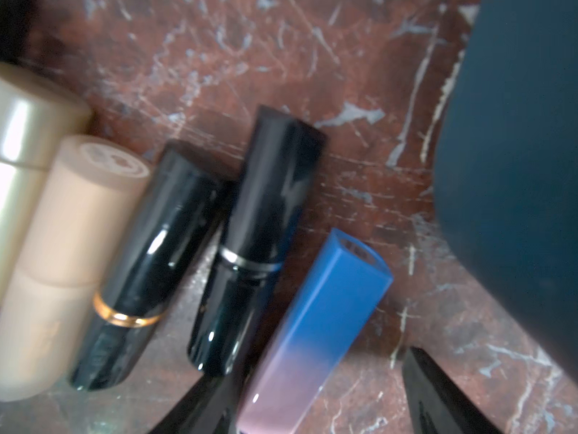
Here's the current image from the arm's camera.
Up or down from the gripper's aim in the wrist cam: how far to the blue-pink lipstick at (321,308)?
up by 1.2 in
sideways and vertical correction to aim the gripper at the black lipstick at (254,241)?
left by 0.7 in, up by 2.1 in
Compute the depth of the blue-pink lipstick at (321,308) in camera coordinates.
2.9 in
Quick one: depth of the black lipstick at (254,241)?
2.6 in
